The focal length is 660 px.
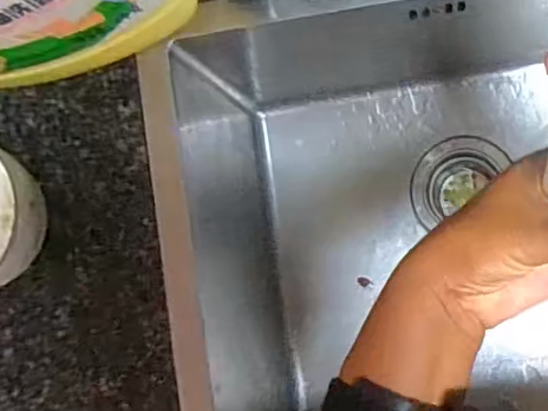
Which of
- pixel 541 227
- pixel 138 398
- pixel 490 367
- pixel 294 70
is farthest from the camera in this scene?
pixel 294 70

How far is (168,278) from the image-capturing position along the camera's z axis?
518 mm

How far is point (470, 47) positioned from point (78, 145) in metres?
0.360

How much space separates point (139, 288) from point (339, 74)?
12.26 inches

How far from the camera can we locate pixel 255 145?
0.715m

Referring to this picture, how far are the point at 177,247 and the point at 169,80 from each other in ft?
0.414

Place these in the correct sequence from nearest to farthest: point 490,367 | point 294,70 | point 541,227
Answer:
point 541,227 < point 490,367 < point 294,70

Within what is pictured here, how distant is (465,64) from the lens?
640 mm

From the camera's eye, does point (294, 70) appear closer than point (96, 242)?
No

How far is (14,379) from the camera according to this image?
546 mm

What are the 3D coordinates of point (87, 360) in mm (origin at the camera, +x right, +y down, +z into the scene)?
(-128, 115, 531)

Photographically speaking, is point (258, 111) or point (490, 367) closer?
point (490, 367)

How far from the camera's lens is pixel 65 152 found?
21.79 inches

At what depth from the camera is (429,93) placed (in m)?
0.665

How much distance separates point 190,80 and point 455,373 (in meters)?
0.346

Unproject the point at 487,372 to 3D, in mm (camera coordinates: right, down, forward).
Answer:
(209, 165, 614)

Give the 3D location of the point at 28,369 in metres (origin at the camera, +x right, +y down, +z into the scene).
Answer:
(-0.170, 0.122, 0.544)

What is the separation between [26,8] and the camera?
44.1 cm

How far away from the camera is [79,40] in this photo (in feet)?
1.609

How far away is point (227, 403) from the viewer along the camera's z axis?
0.515m

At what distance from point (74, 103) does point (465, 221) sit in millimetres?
349

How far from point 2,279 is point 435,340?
32.2cm
